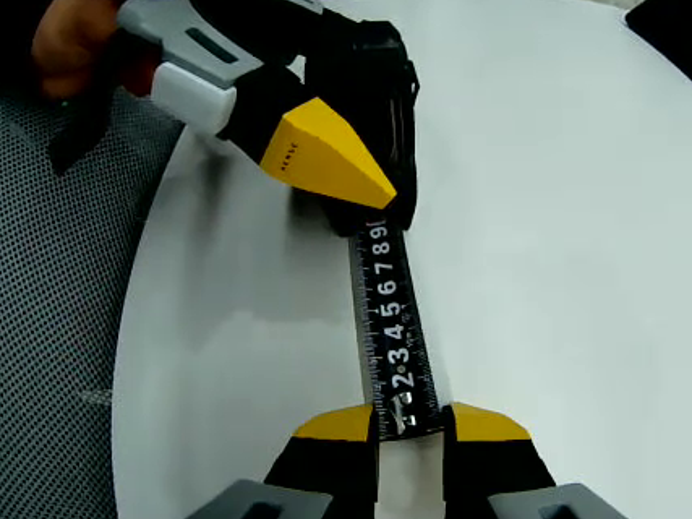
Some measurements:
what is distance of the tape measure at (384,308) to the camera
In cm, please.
Around 12.7 cm.
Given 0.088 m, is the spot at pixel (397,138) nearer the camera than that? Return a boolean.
False
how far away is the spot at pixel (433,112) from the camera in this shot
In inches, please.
Around 8.4 in.
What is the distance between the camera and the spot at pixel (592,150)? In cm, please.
Around 17.5 cm.
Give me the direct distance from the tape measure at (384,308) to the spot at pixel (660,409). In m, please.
Around 0.142 m.
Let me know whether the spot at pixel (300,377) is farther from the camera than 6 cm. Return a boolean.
True
